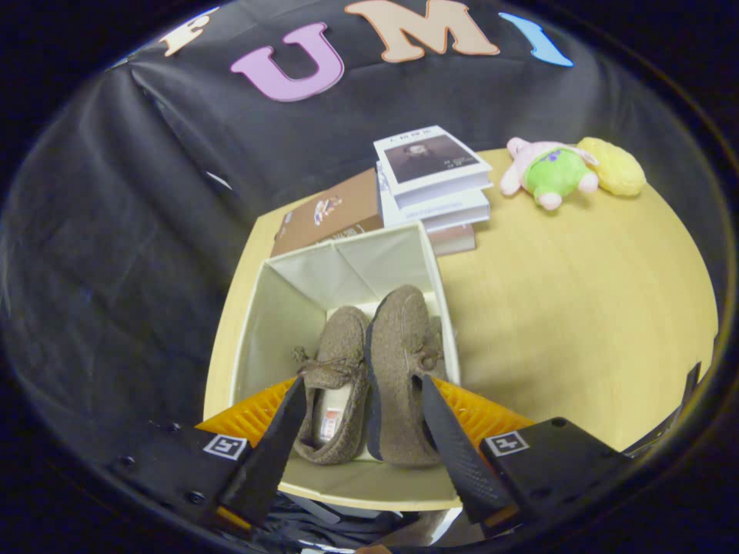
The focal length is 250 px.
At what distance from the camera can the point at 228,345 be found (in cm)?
52.0

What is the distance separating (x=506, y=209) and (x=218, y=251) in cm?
88.6

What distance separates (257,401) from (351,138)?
0.845m

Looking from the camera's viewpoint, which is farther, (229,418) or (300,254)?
(300,254)

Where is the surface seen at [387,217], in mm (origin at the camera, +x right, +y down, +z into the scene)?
(29, -111, 400)

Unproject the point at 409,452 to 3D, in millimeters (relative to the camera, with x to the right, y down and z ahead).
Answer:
(27, 132, 126)

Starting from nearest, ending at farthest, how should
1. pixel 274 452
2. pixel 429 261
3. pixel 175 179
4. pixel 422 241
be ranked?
pixel 274 452 < pixel 429 261 < pixel 422 241 < pixel 175 179

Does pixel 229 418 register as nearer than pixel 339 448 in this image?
Yes

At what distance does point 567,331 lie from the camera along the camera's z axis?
25.6 cm

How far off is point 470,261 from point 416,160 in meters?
0.239

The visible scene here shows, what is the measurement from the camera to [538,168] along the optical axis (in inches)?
13.35

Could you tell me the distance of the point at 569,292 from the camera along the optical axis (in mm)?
286

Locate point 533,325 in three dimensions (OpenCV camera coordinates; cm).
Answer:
(22.1, 7.2, 28.4)

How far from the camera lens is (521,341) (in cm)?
27.9

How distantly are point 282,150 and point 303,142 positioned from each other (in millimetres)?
85

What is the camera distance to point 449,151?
0.407 meters

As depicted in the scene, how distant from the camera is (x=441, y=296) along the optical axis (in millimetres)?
178

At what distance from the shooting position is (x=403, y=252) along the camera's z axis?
10.58 inches

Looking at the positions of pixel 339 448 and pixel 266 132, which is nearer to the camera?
pixel 339 448

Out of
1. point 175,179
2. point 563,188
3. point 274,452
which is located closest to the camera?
point 274,452

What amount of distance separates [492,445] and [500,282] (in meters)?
0.326

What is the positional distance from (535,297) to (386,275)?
21.9 cm

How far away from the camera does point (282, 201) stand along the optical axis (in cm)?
93.5
